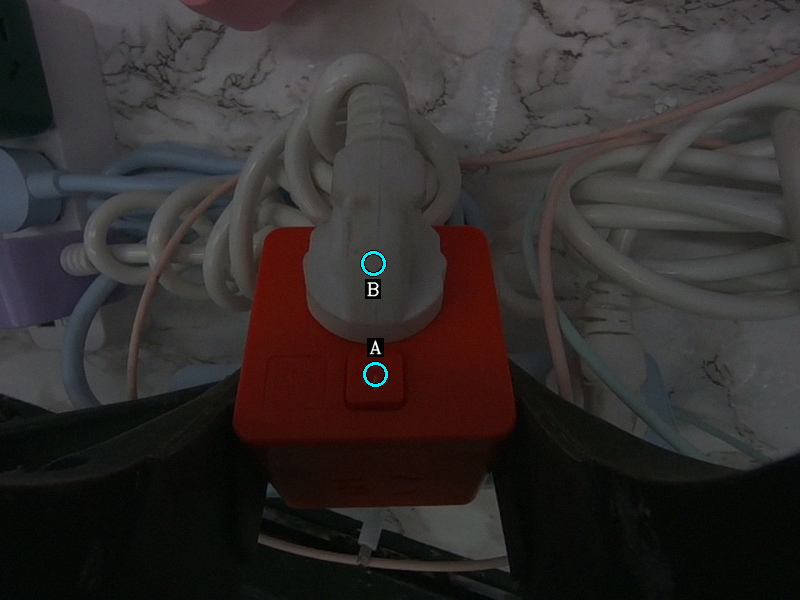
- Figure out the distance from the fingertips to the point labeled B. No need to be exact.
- Approx. 57 millimeters
